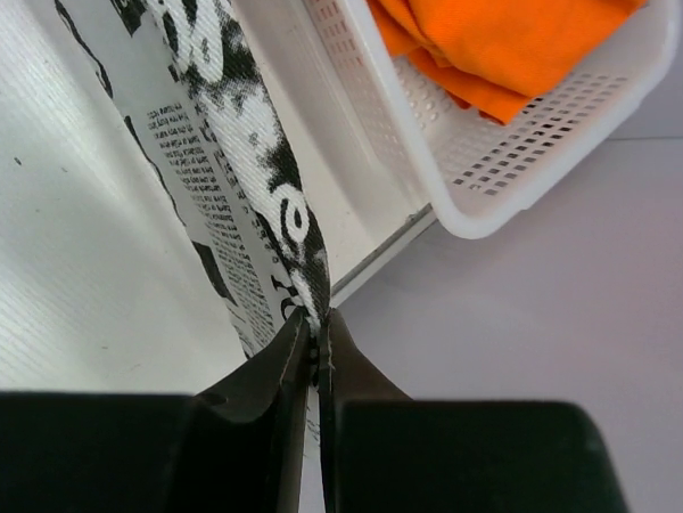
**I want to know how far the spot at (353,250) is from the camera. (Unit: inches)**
14.1 inches

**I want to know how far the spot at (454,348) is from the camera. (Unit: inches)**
12.3 inches

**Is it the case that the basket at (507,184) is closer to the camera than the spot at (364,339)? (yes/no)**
yes

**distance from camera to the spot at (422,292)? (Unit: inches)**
14.7 inches

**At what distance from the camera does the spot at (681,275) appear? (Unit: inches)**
10.8 inches

